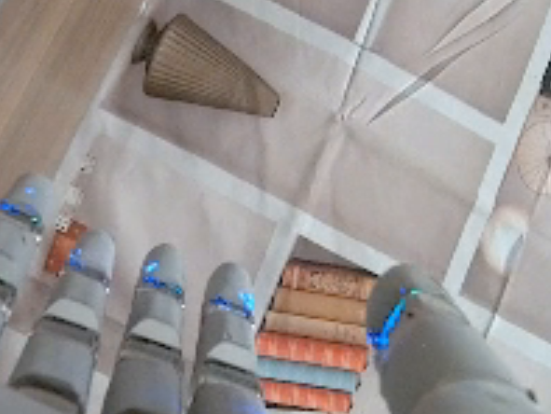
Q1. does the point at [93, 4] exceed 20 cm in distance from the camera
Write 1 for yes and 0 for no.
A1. 1

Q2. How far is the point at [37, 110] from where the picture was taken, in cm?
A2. Around 40.1 cm.

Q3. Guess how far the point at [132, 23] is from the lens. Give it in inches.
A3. Around 22.1 in.

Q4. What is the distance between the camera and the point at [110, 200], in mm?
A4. Around 528 mm.

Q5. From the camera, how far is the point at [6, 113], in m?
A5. Around 0.346 m.

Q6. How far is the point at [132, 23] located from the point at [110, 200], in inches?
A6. Around 5.9 in.

